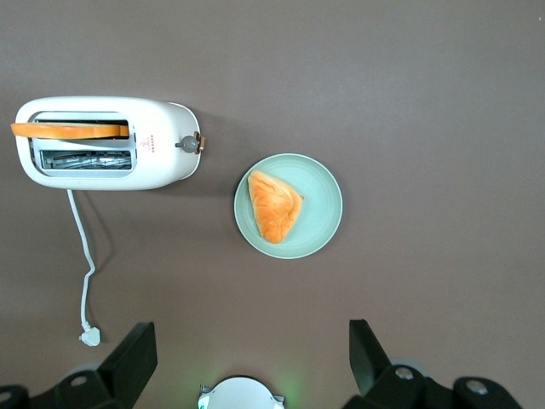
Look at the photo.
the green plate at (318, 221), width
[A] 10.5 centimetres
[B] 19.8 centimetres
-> B
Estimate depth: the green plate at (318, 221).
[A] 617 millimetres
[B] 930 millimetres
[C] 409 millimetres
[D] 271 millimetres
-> A
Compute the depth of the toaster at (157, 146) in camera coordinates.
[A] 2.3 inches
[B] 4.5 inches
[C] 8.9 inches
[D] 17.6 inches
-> D
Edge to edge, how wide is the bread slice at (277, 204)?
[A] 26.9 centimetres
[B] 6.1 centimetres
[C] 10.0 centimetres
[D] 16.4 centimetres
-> C
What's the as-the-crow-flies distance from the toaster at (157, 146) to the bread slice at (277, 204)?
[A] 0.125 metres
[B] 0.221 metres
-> B
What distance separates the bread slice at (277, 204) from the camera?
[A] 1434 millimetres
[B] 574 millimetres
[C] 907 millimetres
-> B
